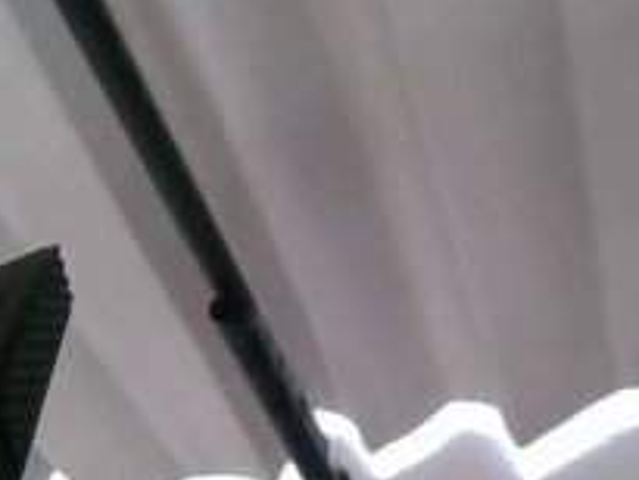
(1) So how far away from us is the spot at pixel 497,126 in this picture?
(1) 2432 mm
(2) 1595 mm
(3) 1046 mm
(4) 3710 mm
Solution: (3)
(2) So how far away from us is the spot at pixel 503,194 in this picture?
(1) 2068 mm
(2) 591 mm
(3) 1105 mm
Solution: (3)
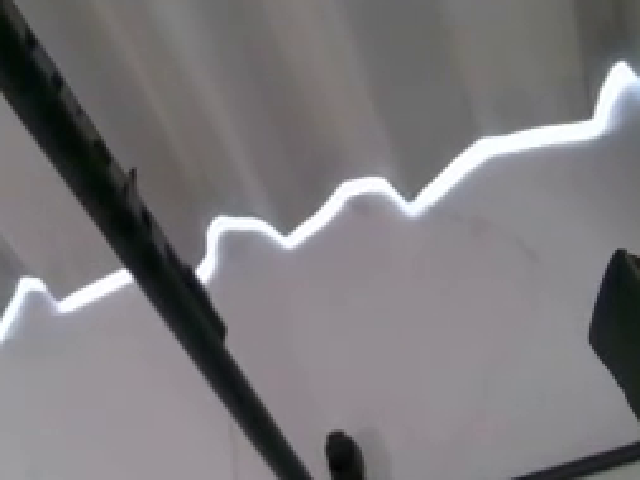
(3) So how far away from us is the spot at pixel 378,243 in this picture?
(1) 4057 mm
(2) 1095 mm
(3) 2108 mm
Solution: (2)
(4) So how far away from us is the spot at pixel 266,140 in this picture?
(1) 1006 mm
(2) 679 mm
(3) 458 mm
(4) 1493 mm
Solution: (1)
